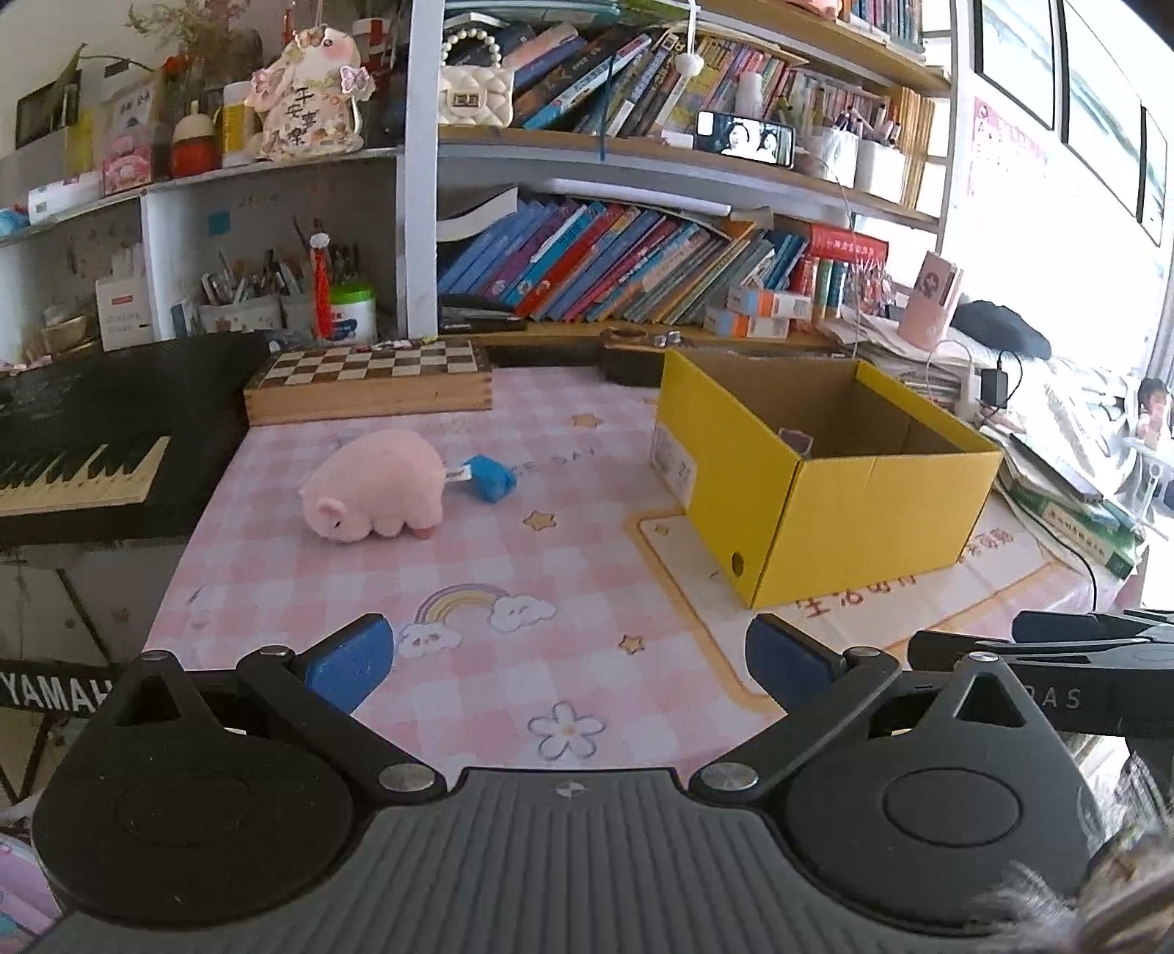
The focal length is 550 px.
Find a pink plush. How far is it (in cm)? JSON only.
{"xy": [385, 481], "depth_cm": 35.8}
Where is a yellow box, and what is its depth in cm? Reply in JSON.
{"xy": [890, 492], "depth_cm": 31.9}
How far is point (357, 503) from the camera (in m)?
0.353
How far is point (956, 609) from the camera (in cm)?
34.8
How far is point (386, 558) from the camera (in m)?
0.370
